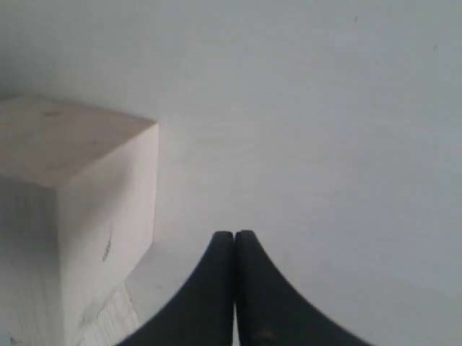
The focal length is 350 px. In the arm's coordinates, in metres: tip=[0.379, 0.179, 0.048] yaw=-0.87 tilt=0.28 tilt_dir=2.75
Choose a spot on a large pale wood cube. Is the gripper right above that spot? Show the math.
Large pale wood cube: at (79, 165)
Spot straight below the gripper: (264, 168)
Gap right in the image ≈ -0.061 m
Gap up in the image ≈ 0.020 m
Image right, in the arm's axes = (cos(yaw), sin(yaw)) = (cos(-0.87), sin(-0.87)) = (0.645, -0.764)
Image up, in the arm's axes = (-sin(yaw), cos(yaw)) = (0.764, 0.645)
Move = gap right × image right + gap up × image up = -0.061 × (0.645, -0.764) + 0.020 × (0.764, 0.645) = (-0.024, 0.060) m
Goal = tip + move = (0.379, 0.179) + (-0.024, 0.060) = (0.355, 0.239) m
Distance to move = √((-0.024)² + 0.060²) = 0.065 m
Lined up (within 0.02 m)? 0.065 ≥ 0.02, so no
